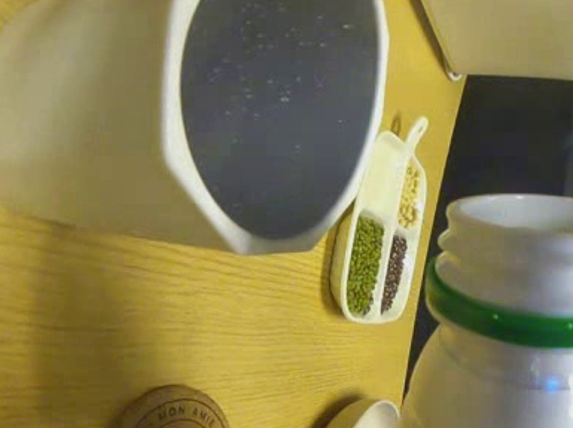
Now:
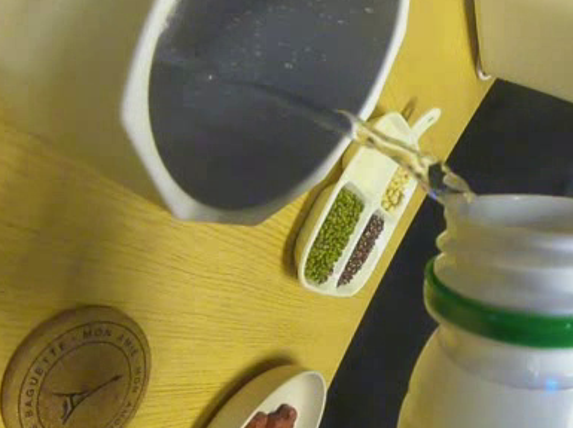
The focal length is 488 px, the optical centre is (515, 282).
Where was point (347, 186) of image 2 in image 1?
[363, 213]
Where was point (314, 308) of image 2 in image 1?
[366, 340]
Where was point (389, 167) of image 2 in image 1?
[396, 185]
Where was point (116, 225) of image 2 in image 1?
[158, 304]
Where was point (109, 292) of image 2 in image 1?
[171, 370]
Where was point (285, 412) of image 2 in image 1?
out of view
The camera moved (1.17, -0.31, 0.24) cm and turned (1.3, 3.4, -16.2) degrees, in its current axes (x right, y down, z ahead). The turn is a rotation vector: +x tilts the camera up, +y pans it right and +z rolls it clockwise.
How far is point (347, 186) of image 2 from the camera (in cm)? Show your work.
In image 1: (363, 213)
Lens distortion: too large to triangulate
Depth by eye ≈ 34.5 cm
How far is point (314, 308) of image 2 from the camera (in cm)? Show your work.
In image 1: (366, 340)
Lens distortion: too large to triangulate
Depth by eye ≈ 43.6 cm
